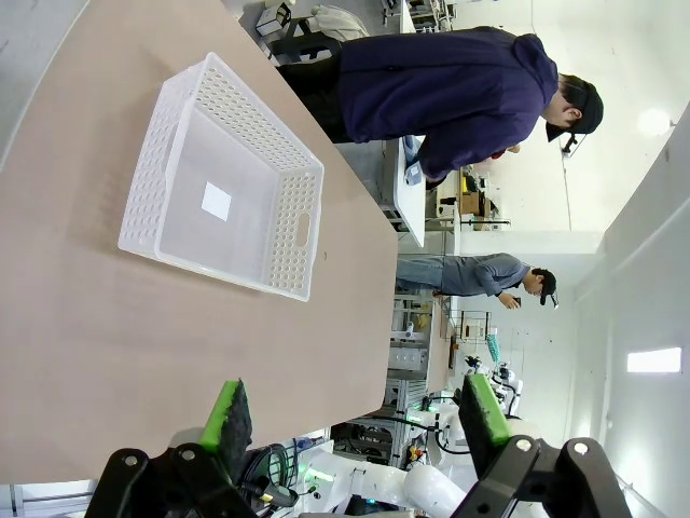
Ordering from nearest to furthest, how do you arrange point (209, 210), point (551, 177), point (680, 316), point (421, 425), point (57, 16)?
point (57, 16)
point (209, 210)
point (680, 316)
point (421, 425)
point (551, 177)

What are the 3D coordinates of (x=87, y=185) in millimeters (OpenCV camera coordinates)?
(-230, -71, 292)

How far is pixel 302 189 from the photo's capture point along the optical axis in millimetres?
573

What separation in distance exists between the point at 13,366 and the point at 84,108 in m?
0.230

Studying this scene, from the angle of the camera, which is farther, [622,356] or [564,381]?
[564,381]

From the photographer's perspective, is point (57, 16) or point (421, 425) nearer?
point (57, 16)

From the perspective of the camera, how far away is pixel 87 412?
28.6 centimetres

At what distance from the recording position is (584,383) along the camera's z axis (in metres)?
3.579

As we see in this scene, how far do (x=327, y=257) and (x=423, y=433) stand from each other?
2283mm

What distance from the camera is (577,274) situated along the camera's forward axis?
12.637 feet

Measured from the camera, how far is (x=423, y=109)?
975 millimetres

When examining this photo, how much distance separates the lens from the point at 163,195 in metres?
0.299

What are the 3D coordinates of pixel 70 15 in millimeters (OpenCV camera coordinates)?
(-250, -227, 238)

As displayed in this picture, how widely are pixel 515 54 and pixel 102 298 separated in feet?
3.381

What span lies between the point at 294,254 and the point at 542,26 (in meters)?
4.844

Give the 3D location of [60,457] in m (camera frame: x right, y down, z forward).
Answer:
(-0.251, 0.170, 0.250)

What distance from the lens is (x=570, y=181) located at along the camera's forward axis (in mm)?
3563

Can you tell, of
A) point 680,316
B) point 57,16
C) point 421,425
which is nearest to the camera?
point 57,16

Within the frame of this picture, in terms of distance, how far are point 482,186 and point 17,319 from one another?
4231 millimetres

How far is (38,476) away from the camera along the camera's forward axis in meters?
0.223

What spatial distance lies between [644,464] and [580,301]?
2.523 meters

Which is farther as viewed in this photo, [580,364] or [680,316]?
[580,364]

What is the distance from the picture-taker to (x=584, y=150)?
348.8 cm
